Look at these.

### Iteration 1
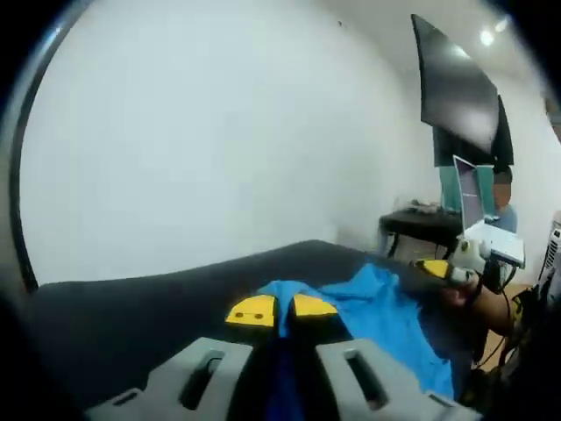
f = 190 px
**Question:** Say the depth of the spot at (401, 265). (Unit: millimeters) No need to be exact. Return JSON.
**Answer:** {"value_mm": 472}


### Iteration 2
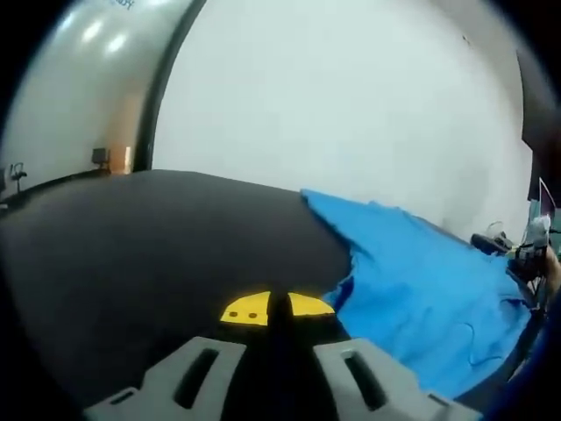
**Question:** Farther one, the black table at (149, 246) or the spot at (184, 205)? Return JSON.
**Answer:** {"value": "spot at (184, 205)"}

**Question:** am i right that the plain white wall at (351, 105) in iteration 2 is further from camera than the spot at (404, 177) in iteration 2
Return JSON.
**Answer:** {"value": false}

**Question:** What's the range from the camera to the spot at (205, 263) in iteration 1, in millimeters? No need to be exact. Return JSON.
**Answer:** {"value_mm": 539}


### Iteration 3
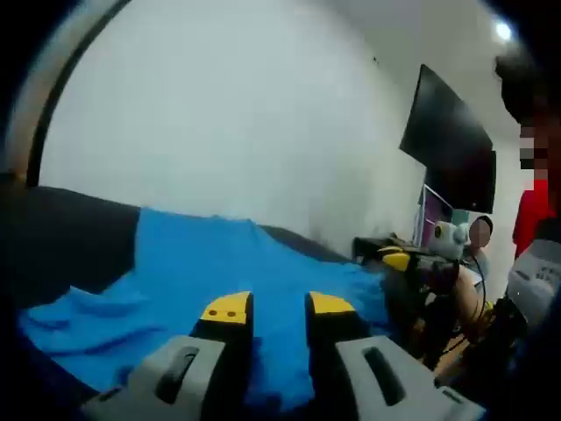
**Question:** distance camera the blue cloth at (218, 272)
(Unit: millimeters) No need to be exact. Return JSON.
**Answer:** {"value_mm": 297}


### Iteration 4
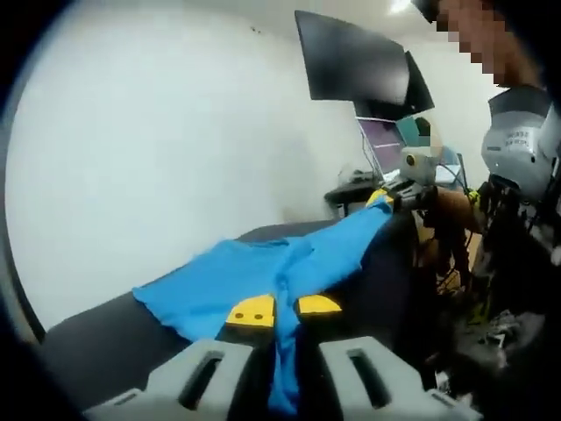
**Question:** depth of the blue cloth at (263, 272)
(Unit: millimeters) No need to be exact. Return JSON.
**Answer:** {"value_mm": 405}

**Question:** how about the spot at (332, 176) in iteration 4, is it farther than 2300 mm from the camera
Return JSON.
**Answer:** {"value": false}

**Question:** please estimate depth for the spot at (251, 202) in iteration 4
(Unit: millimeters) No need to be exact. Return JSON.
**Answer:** {"value_mm": 913}

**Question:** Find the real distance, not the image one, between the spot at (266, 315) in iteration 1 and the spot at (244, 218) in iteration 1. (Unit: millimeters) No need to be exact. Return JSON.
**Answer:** {"value_mm": 539}

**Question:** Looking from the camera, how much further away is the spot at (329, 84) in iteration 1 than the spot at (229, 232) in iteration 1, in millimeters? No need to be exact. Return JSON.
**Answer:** {"value_mm": 181}

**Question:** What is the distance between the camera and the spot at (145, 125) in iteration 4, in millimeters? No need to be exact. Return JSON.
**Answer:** {"value_mm": 523}

